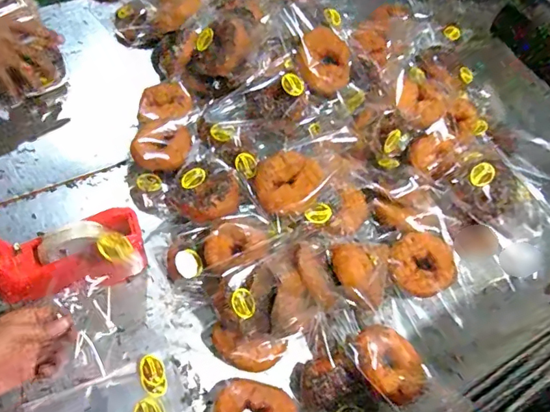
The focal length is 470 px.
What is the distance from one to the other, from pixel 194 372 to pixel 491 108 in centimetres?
74.8

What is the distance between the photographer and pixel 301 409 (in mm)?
633

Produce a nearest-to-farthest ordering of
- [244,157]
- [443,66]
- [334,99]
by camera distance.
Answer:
1. [244,157]
2. [334,99]
3. [443,66]

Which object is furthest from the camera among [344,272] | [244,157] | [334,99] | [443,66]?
[443,66]

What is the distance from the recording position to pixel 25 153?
0.728 m

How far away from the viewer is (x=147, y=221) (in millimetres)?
711

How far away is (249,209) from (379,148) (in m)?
0.254

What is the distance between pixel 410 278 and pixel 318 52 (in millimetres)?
385

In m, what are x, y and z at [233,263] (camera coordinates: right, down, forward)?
(-0.057, 0.076, 0.628)

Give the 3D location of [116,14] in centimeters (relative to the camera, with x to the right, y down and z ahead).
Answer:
(-30.7, -37.2, 87.6)

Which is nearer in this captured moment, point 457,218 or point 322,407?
point 322,407

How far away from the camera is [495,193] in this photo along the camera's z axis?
813 mm

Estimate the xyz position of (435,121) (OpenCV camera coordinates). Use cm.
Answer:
(27.2, -14.8, 86.6)

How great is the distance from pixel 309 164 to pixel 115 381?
404 mm

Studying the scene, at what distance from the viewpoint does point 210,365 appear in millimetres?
649

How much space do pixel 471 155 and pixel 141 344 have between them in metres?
0.636

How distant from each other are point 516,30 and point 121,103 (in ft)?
3.296

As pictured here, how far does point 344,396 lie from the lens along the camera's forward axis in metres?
0.642

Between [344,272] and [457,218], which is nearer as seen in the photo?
[344,272]

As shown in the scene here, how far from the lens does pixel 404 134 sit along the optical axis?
0.863m

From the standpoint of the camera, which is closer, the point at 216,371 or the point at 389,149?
the point at 216,371

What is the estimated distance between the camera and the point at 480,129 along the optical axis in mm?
924

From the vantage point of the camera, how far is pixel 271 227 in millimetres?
686
